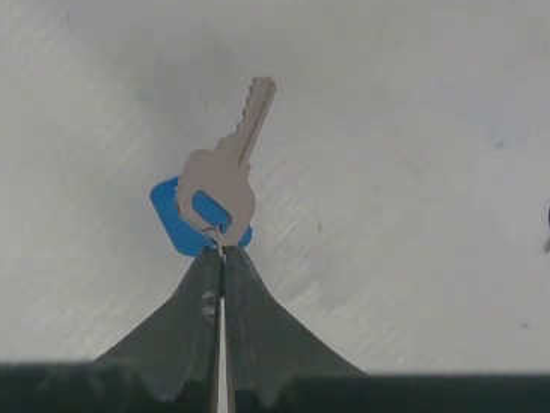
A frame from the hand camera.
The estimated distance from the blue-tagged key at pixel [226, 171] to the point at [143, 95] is 8.6 cm.
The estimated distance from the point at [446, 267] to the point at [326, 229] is 5.3 cm.
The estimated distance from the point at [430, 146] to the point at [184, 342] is 17.3 cm.
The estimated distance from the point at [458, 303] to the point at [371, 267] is 4.1 cm.
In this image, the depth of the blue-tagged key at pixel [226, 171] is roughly 14.7 cm.
